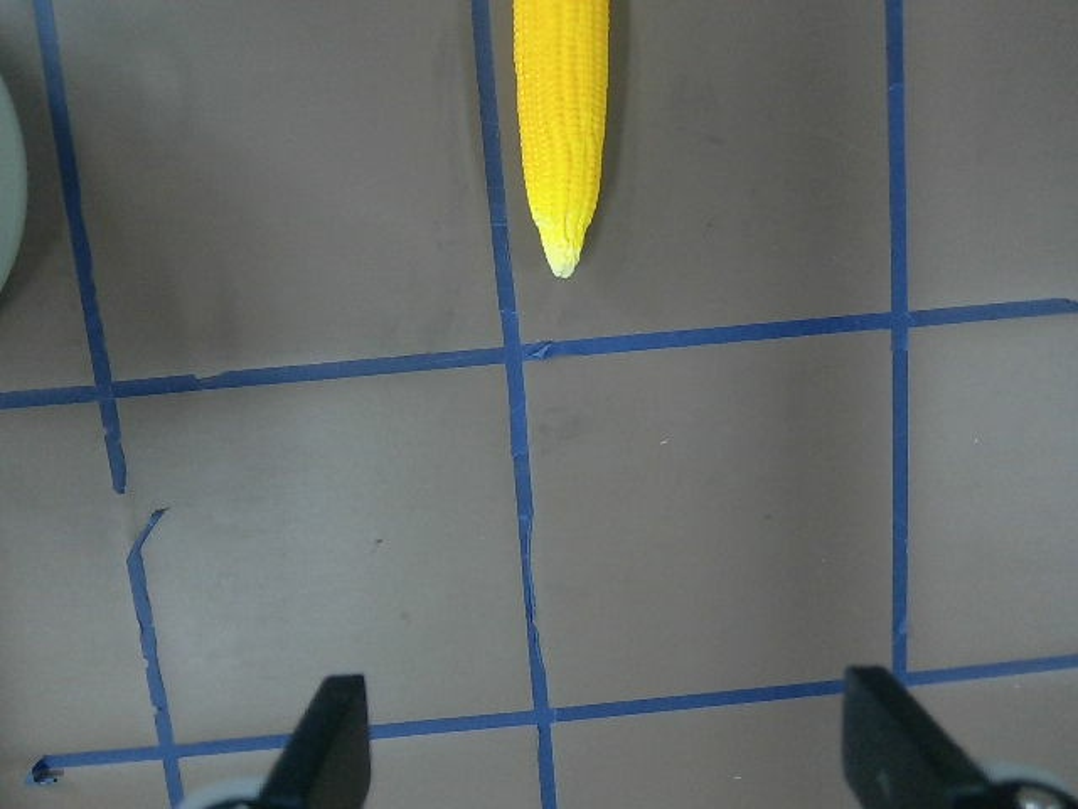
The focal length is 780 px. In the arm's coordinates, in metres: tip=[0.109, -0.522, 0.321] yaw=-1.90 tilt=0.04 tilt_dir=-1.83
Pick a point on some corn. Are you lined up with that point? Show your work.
Corn: pixel (560, 34)
Where the gripper would land: (545, 449)
Error right in the image ≈ 0.009 m
Error up in the image ≈ 0.221 m
Image right, in the arm's axes = (cos(yaw), sin(yaw)) = (cos(-1.90), sin(-1.90)) = (-0.323, -0.946)
Image up, in the arm's axes = (-sin(yaw), cos(yaw)) = (0.946, -0.323)
Move = error right × image right + error up × image up = 0.009 × (-0.323, -0.946) + 0.221 × (0.946, -0.323) = (0.206, -0.080) m
New position = tip + move = (0.109, -0.522) + (0.206, -0.080) = (0.315, -0.602) m
Length of the move = √(0.206² + (-0.080)²) = 0.221 m
Lined up (within 0.02 m)? 0.221 ≥ 0.02, so no
